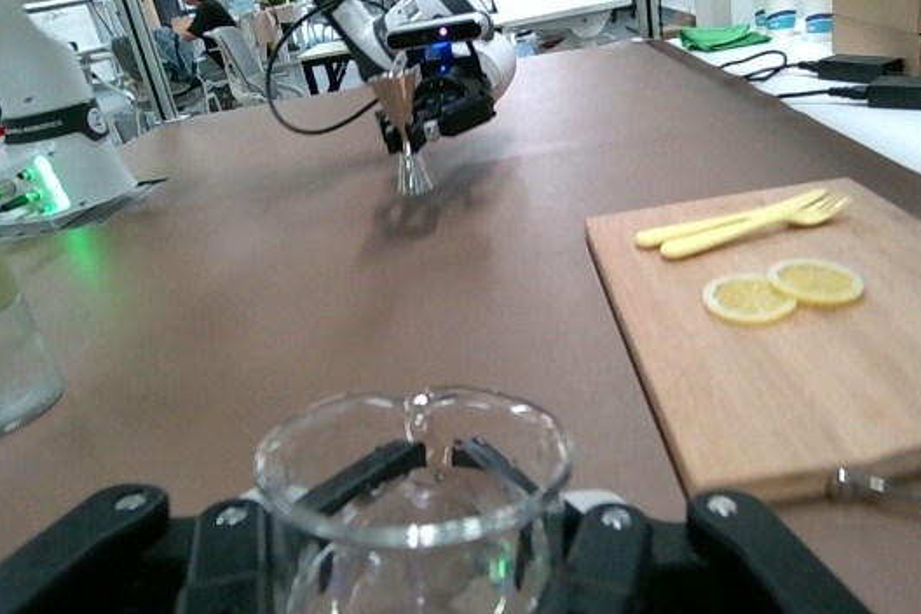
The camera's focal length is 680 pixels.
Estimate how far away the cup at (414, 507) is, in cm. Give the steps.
Actual size ≈ 4.7 cm
Edge pixels: (269, 507), (560, 507)
Size in the image = 560 − 269 = 291 px
Distance = focal length × actual size ÷ size in the image = 680 × 4.7 ÷ 291 = 11.0 cm
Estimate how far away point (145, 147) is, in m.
1.37
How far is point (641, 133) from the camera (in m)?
0.88
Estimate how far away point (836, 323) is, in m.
0.40
